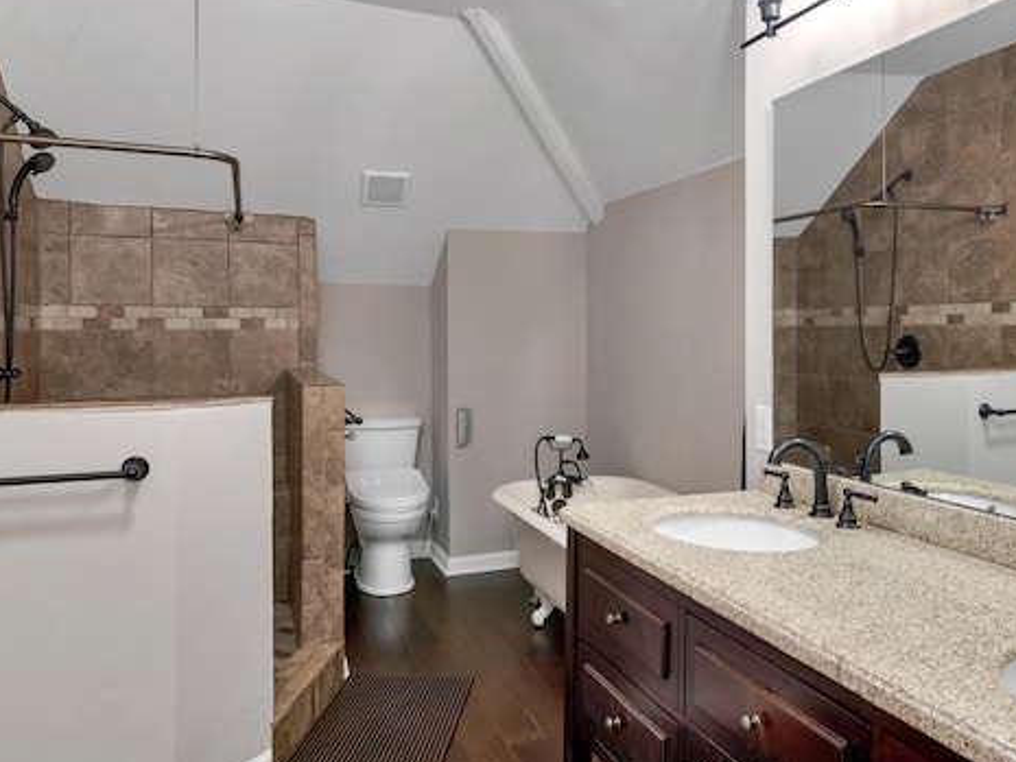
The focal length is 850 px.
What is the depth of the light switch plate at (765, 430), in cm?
230.9
